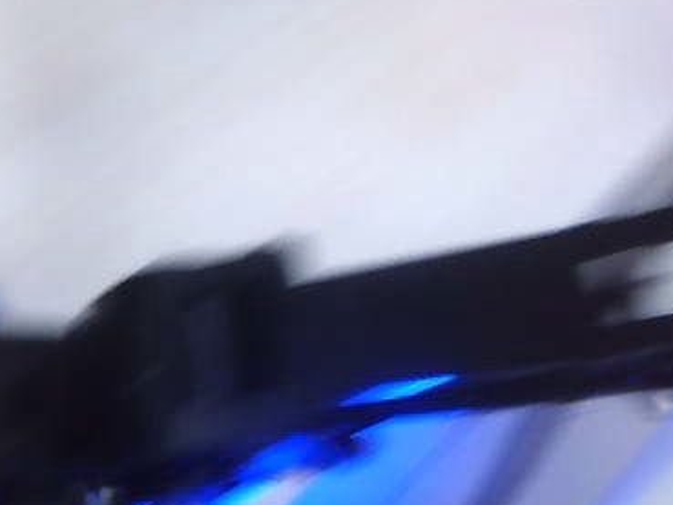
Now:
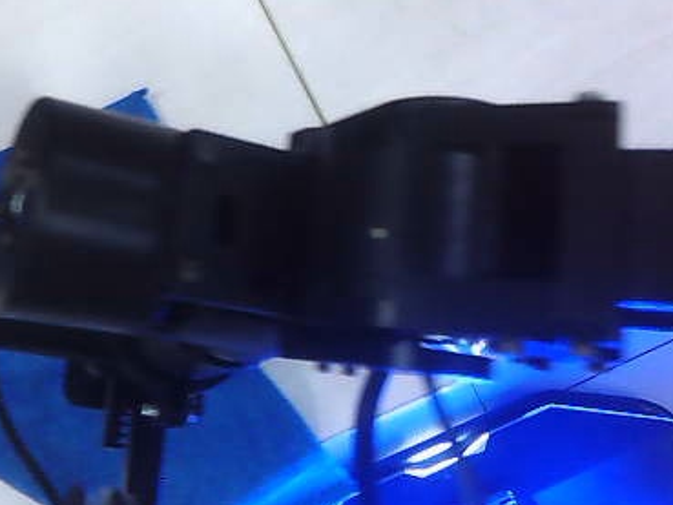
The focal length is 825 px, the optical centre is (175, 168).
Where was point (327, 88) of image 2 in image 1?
hidden
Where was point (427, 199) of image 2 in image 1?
moved
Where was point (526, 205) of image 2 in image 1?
moved
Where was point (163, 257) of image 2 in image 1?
moved
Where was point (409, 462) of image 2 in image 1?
out of view
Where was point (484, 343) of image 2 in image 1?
moved
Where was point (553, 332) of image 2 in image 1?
on the gripper
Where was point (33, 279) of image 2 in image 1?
moved
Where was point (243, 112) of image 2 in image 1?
out of view
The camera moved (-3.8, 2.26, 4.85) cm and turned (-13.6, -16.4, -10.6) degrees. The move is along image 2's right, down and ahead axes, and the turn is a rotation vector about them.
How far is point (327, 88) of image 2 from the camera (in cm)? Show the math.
In image 1: hidden, so can't triangulate
Depth ≈ 43.6 cm
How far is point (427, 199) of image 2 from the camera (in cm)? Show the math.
In image 1: it moved, so can't triangulate
Depth ≈ 17.5 cm
